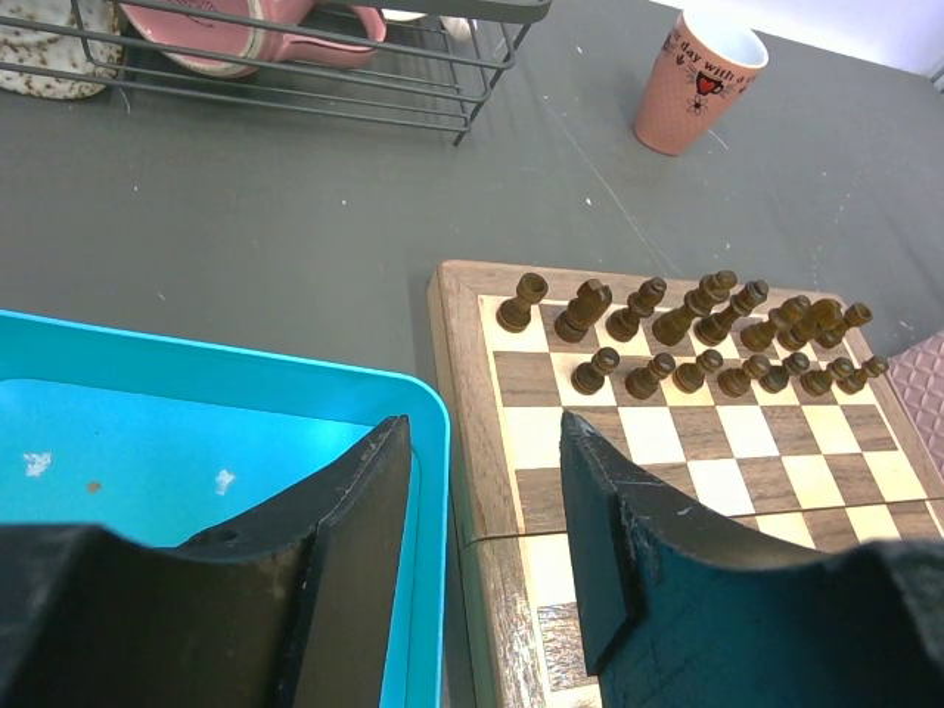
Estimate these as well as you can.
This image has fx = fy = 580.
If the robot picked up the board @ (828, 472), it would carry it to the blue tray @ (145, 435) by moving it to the left in the frame.
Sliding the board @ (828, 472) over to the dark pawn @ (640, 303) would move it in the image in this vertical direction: up.
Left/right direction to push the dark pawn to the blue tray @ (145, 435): left.
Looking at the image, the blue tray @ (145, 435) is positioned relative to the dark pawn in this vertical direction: down.
